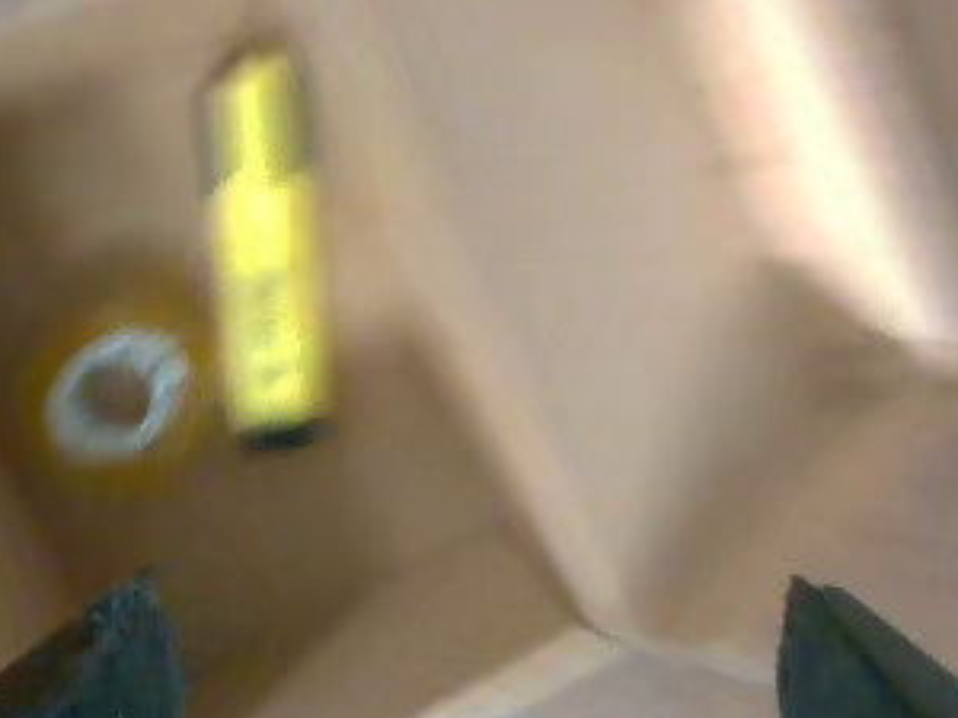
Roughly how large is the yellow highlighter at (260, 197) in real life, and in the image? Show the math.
True size ≈ 12.7 cm
Edge pixels: (249, 49), (279, 447)
Apparent size = sqrt((279 - 249)^2 + (447 - 49)^2) = 399 px
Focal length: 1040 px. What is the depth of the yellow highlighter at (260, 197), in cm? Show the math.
Depth = focal length * true size / apparent size = 1040 * 12.7 / 399 = 33.1 cm
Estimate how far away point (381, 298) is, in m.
0.34
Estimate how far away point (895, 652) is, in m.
0.08
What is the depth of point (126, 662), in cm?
8.2
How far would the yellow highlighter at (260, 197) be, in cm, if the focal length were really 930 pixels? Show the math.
Depth = focal length * true size / apparent size = 930 * 12.7 / 399 = 29.6 cm
